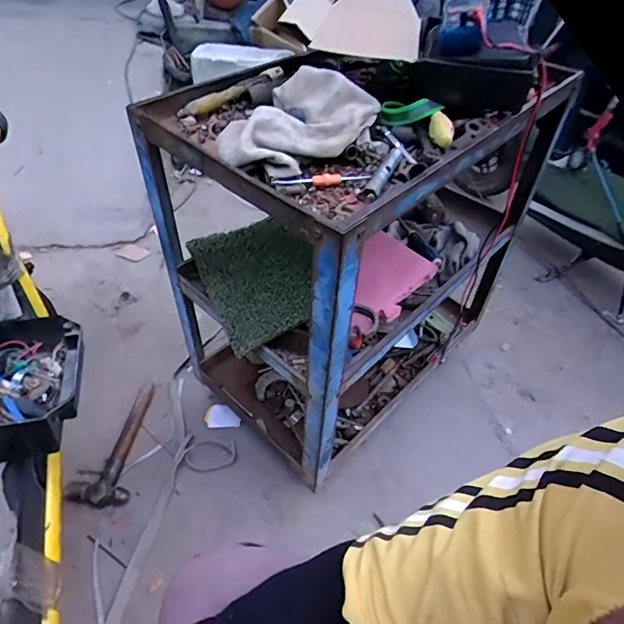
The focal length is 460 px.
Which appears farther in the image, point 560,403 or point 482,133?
point 560,403

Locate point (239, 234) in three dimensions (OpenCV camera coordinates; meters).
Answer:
(-0.141, -0.150, 0.899)

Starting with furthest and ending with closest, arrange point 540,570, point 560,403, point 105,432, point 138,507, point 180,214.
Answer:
point 180,214 → point 560,403 → point 105,432 → point 138,507 → point 540,570

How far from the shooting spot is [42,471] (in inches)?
26.57

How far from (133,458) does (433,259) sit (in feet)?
2.506

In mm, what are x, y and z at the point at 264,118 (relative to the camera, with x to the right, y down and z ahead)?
(-56, -229, 545)

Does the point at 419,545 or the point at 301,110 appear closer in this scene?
the point at 419,545

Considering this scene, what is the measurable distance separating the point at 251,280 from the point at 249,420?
13.75 inches

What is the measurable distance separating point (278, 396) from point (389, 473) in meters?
0.299

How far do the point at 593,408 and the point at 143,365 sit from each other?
1206 mm

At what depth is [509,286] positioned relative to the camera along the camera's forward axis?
1.503 metres

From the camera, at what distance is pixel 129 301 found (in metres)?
1.330

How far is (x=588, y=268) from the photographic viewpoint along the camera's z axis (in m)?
1.519

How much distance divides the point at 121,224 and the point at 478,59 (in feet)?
3.907

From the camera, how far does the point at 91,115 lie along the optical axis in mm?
1804

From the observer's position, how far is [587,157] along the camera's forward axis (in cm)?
159.3

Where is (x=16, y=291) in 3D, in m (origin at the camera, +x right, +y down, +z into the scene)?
(-0.506, -0.035, 0.789)

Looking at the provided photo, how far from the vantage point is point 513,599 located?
0.844 ft

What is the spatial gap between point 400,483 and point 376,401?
18.5 centimetres

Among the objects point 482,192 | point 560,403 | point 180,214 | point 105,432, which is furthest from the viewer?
point 482,192

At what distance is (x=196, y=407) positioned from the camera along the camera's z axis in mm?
1094

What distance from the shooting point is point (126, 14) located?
6.147ft

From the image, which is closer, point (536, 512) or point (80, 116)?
point (536, 512)
